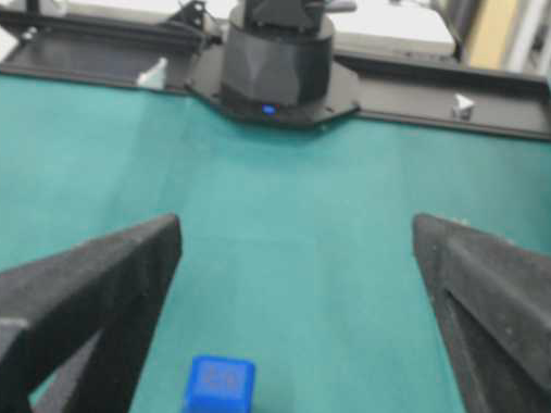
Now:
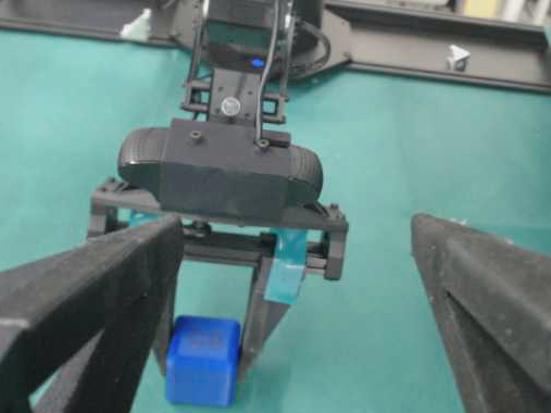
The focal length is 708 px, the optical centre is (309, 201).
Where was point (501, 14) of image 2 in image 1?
[505, 65]
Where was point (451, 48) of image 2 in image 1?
[457, 97]
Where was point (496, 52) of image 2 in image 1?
[500, 101]
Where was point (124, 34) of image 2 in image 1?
[140, 82]
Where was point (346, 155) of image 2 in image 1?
[354, 200]
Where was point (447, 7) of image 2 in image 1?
[453, 57]
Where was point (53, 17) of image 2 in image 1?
[72, 66]
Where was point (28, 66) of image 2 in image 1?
[48, 113]
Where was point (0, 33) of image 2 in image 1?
[21, 80]
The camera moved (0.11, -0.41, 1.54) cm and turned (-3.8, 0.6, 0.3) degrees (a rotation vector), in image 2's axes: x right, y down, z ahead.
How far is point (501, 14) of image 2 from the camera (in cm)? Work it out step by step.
Same point in image 1: (505, 65)
Lens distortion: small
Without the rotation = (505, 65) rotated by (3.8, -0.6, -0.3) degrees = (499, 15)
Parallax in x = 499 - 501 = -2 px, too small to triangulate
Depth ~ 184.1 cm
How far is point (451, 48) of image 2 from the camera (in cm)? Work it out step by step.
Same point in image 1: (457, 97)
Lens distortion: small
Without the rotation = (457, 97) rotated by (3.8, -0.6, -0.3) degrees = (450, 48)
Parallax in x = 450 - 451 = -1 px, too small to triangulate
Depth ~ 79.3 cm
